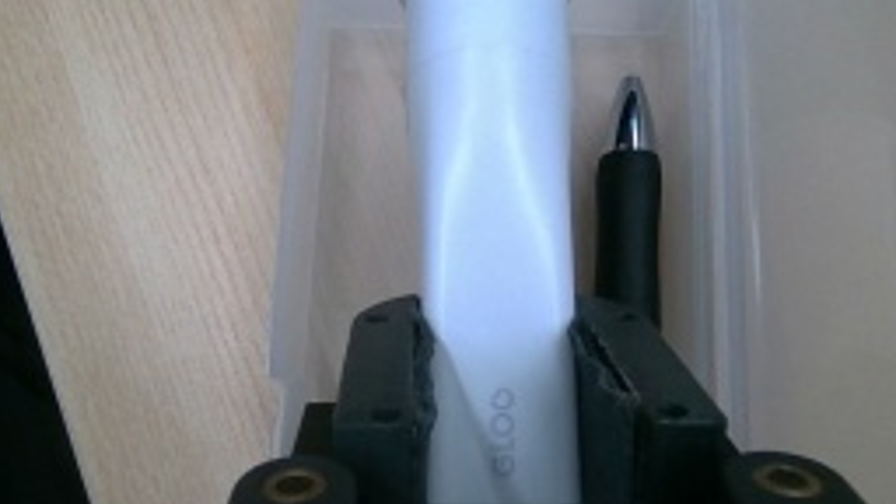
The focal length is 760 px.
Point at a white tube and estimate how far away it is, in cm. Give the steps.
Position in the image: (491, 215)
Endpoints: (426, 266), (573, 263)
Apparent size = sqrt((573 - 426)**2 + (266 - 263)**2) = 147 px
True size ~ 1.9 cm
Distance = focal length * true size / apparent size = 760 * 1.9 / 147 = 9.8 cm
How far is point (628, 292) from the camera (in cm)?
13.5
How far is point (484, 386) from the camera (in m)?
0.09
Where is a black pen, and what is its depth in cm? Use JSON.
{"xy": [631, 215], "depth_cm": 13.6}
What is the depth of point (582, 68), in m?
0.15
